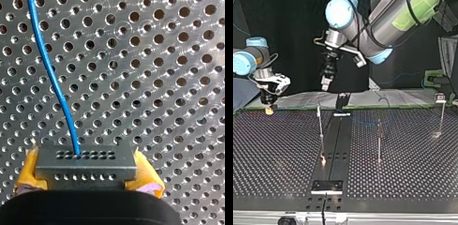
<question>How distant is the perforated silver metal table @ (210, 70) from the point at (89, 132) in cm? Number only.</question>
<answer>13.0</answer>
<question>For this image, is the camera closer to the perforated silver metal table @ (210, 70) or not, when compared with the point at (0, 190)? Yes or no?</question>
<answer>yes</answer>
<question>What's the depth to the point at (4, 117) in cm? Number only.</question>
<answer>29.4</answer>
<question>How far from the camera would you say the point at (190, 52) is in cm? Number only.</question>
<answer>25.6</answer>
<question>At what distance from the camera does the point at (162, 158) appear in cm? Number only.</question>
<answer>30.2</answer>
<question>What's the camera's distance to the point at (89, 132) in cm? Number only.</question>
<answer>29.9</answer>
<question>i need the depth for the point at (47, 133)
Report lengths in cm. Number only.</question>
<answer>29.9</answer>
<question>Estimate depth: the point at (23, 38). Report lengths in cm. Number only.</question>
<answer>25.7</answer>
